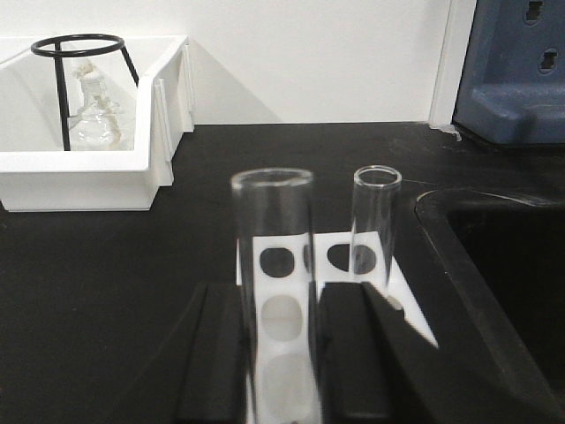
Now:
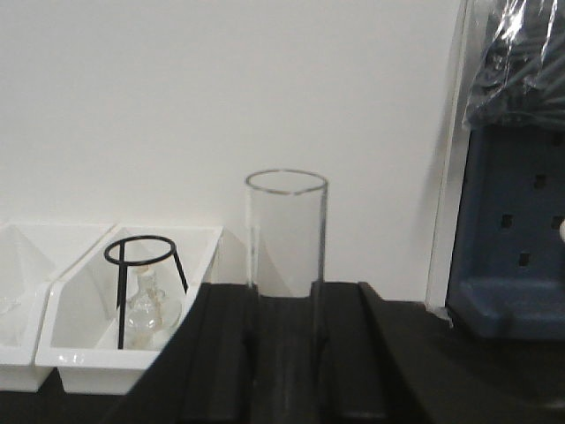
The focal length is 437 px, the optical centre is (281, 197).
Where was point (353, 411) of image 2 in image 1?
on the gripper
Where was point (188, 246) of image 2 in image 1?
[147, 59]
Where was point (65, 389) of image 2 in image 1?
[6, 207]
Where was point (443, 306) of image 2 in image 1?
[450, 124]
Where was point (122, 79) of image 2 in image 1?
out of view
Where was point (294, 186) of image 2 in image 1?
moved
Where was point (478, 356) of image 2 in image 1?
[491, 164]
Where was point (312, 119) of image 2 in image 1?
out of view
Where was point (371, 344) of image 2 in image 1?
on the gripper
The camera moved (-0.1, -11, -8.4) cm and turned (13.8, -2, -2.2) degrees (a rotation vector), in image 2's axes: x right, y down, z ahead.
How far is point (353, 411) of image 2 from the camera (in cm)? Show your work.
Same point in image 1: it moves with the camera, so can't triangulate
Estimated depth ~ 7.4 cm
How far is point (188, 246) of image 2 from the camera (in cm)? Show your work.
Same point in image 1: (147, 59)
Lens distortion: small
With the camera's turn undone = (147, 59) rotated by (-13.8, 2, 2.2) degrees = (172, 165)
Parallax in y = 165 - 246 = -81 px
Pixels from centre = 165 - 197 = -32 px
Depth = (focal length * move down - pixels from centre * move ahead) / parallax = (437 * (-11) - (-32) * (-8.4)) / (-81) = (-4807 - 268.8) / (-81) = -5075.8 / (-81) = 62.7 cm
